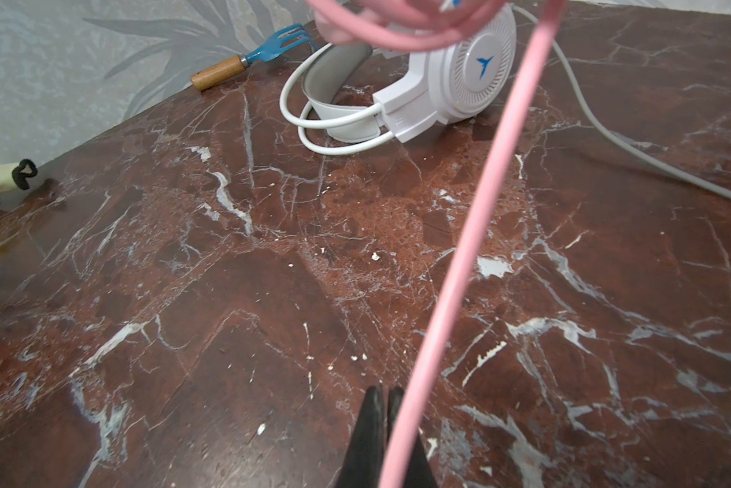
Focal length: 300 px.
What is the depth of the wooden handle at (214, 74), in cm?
44.7
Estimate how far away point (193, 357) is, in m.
0.19
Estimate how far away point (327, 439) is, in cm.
15.1
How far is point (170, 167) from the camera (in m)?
0.34
